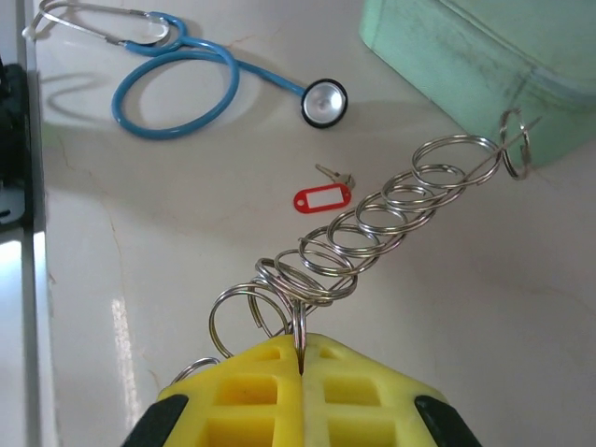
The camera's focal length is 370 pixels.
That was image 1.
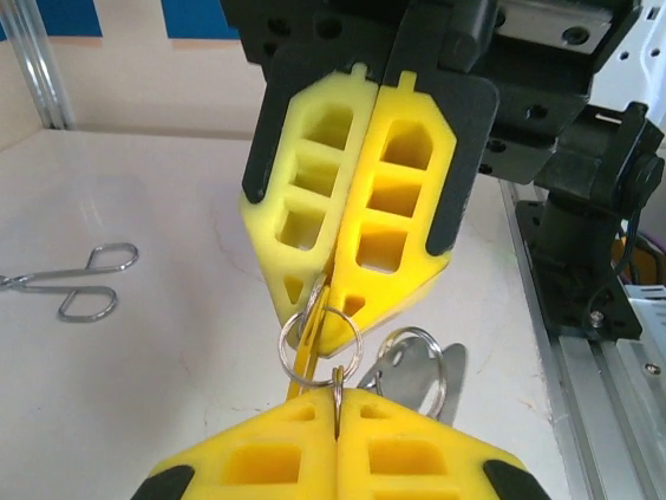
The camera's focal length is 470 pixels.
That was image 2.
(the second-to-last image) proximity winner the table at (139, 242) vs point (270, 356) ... point (270, 356)
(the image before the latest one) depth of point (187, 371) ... 25.1 cm
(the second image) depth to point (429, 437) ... 7.2 cm
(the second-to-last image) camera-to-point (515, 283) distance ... 28.0 cm
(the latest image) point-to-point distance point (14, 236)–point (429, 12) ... 53.0 cm
